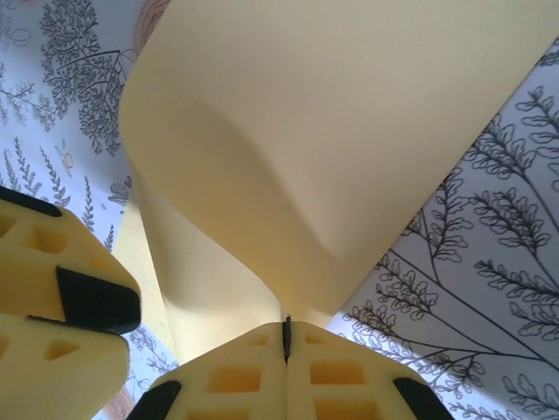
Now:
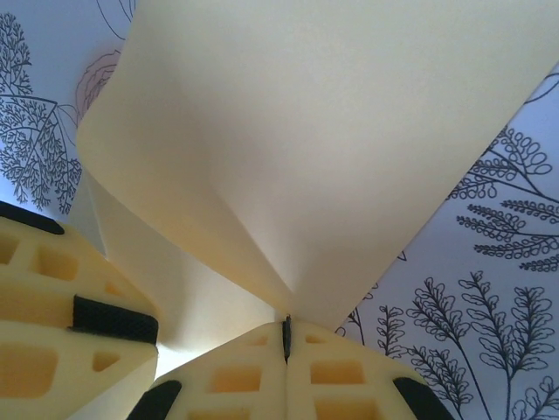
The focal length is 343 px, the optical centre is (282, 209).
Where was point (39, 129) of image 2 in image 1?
[107, 81]
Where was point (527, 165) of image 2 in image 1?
out of view
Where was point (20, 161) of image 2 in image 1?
[94, 115]
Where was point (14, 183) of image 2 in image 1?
[91, 137]
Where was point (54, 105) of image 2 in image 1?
[118, 53]
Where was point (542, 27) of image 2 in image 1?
out of view
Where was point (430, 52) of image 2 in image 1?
out of view
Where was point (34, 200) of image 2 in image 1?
[107, 148]
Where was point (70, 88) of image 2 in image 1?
[129, 33]
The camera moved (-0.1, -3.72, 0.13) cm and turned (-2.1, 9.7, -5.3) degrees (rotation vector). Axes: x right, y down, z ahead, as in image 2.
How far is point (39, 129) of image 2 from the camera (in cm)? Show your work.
Match in image 1: (107, 81)
Lens distortion: small
Without the rotation = (107, 81) rotated by (2.1, -9.7, 5.3) degrees = (38, 31)
Shift in y = 31 - 129 = -98 px
Pixels from centre = 31 - 209 = -178 px
Depth = (focal length * move down - pixels from centre * move ahead) / shift = (343 * (-3.72) - (-178) * 0.13) / (-98) = (-1275.96 - (-23.14)) / (-98) = -1252.82 / (-98) = 12.8 cm
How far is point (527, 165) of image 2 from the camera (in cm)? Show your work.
Match in image 1: out of view, so can't triangulate
Depth by eye ~ 6.8 cm
